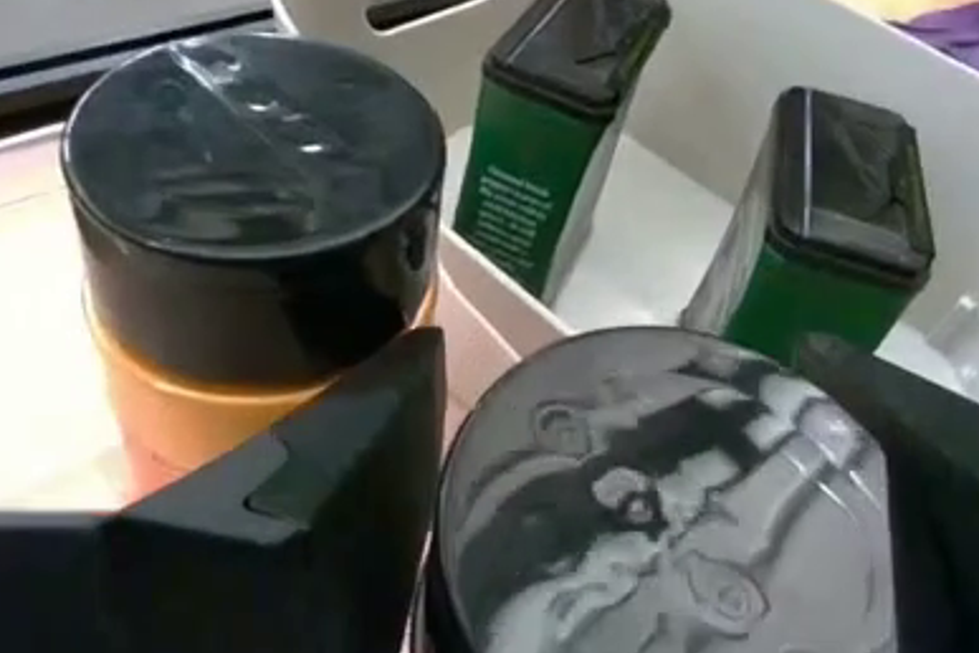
A person faces the camera. To push the glossy printed lid toward the black cap at (251, 272), which way should they slide it, their left or right? -> right
In a horizontally mirrored copy of this shot, the glossy printed lid sits on which side of the black cap at (251, 272), right or left? -> left
